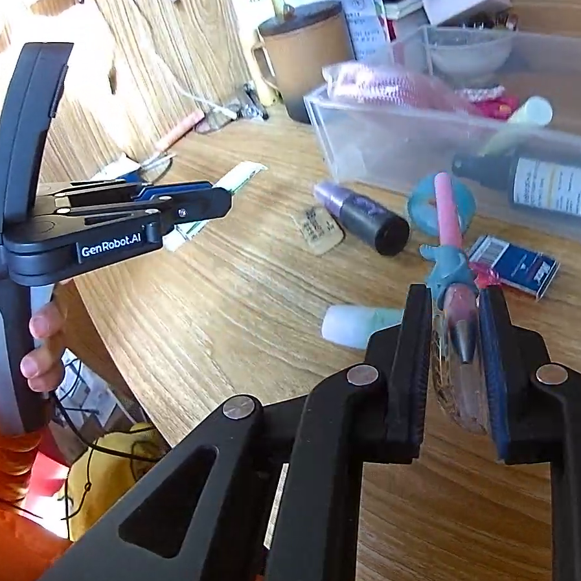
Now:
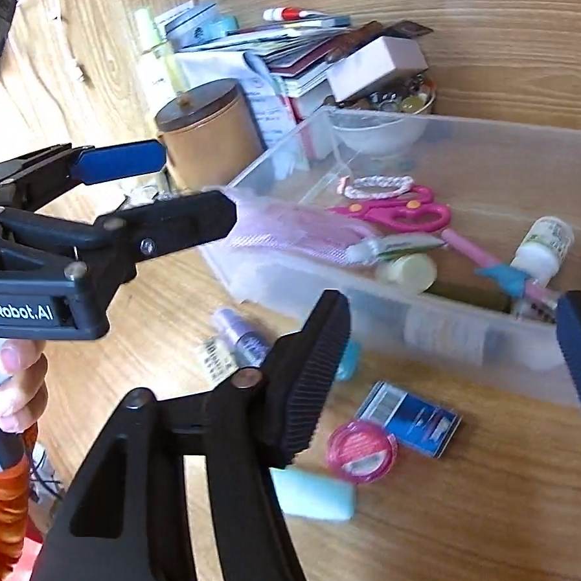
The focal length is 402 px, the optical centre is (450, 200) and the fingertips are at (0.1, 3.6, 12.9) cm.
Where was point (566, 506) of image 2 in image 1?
out of view
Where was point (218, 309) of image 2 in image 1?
[317, 185]
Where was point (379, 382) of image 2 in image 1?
[483, 235]
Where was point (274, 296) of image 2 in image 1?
[376, 174]
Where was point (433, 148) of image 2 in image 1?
[519, 69]
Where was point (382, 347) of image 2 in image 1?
[486, 213]
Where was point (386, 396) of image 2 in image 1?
[491, 245]
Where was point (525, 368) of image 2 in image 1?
out of view
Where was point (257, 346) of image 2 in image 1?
[365, 203]
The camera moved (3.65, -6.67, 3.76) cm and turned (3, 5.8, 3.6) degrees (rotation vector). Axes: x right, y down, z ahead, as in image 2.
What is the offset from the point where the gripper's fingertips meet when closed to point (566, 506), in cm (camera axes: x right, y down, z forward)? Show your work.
In image 1: out of view, so can't triangulate
Estimated depth ≈ 14.2 cm
Right of the camera ≈ 5.5 cm
Down from the camera ≈ 14.3 cm
Offset = (right, down, depth) - fingertips = (5.5, 14.3, 14.2) - (0.1, 3.6, 12.9) = (5.4, 10.7, 1.3) cm
Is that point where the fingertips would close? no
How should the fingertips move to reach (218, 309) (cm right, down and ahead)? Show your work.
In image 1: (317, 185)
Lens distortion: too large to triangulate
Estimated depth ≈ 23.7 cm
Right of the camera ≈ -16.0 cm
Down from the camera ≈ 7.6 cm
Offset = (right, down, depth) - fingertips = (-16.0, 7.6, 23.7) - (0.1, 3.6, 12.9) = (-16.1, 4.0, 10.8) cm
Is that point where the fingertips would close? no
